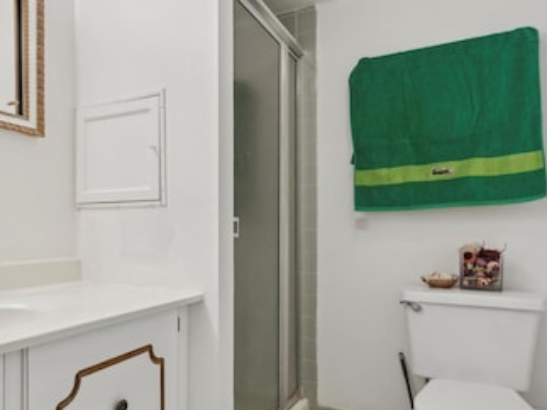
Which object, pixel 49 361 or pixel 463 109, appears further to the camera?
pixel 463 109

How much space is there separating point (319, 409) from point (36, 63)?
1.96 metres

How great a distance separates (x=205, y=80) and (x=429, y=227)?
3.92 feet

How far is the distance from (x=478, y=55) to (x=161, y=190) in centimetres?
143

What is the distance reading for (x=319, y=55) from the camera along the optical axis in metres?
2.21

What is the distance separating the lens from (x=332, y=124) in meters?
2.15

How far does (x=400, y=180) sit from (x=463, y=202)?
0.89 ft

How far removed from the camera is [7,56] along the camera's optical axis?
142 centimetres

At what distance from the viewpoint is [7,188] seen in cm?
136

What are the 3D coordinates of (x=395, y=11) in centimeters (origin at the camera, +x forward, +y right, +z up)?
(208, 56, 89)

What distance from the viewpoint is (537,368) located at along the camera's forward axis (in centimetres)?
174

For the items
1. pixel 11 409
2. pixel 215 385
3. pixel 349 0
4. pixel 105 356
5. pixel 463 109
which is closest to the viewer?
pixel 11 409

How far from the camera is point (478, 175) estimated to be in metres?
1.79

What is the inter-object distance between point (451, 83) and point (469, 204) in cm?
52

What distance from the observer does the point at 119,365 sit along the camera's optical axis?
3.32 feet

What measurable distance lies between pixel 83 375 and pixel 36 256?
0.68m

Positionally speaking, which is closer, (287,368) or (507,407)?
(507,407)

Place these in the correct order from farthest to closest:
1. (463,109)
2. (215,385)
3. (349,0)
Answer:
(349,0) > (463,109) > (215,385)

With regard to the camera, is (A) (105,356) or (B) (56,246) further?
(B) (56,246)

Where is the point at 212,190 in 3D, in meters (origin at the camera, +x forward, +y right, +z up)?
(1.31, -0.19, 0.04)

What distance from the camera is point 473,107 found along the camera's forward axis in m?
1.83

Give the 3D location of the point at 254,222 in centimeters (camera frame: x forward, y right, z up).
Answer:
(178, -9, -8)

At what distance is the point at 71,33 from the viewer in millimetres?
1617
